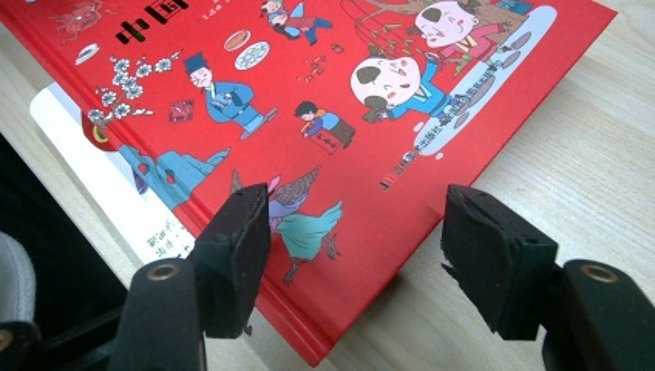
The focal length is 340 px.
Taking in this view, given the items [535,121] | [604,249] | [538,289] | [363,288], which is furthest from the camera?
[535,121]

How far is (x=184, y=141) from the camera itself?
12.8 centimetres

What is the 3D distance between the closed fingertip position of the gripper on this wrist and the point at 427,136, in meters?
0.037

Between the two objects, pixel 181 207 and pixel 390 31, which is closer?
pixel 181 207

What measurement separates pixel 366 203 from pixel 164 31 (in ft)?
0.401

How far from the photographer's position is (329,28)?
144 mm

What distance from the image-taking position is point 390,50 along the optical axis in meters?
0.136

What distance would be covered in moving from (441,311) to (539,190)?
0.210 ft

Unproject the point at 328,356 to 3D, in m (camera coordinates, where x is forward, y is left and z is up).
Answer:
(0.115, 0.000, -0.059)

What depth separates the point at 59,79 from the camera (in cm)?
14.7

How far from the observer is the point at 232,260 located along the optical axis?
65 mm

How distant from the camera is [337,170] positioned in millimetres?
118

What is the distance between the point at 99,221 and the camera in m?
0.140

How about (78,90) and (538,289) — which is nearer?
(538,289)

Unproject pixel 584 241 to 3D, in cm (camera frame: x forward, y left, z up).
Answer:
(12.5, -9.7, -2.1)

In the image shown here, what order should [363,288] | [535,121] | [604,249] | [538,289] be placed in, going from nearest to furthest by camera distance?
[538,289]
[363,288]
[604,249]
[535,121]

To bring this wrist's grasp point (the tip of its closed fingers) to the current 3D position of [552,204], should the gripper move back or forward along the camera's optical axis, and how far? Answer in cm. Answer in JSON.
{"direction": "forward", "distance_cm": 1.9}

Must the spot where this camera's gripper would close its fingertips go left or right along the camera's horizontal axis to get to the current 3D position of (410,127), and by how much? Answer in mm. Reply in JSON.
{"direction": "right", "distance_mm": 21}

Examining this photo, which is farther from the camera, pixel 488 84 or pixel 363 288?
pixel 488 84

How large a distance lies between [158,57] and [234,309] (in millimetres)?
125

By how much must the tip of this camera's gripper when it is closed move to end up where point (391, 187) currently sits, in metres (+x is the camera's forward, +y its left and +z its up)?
(0.001, -0.013, 0.006)

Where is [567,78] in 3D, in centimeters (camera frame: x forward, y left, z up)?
(15.6, -11.3, 5.0)

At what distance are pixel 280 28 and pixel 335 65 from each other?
33 millimetres

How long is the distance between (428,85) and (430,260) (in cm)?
6.6

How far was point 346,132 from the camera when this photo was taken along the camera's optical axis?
12.3cm

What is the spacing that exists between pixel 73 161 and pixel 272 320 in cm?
11.4

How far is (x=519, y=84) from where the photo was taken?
12.5 centimetres
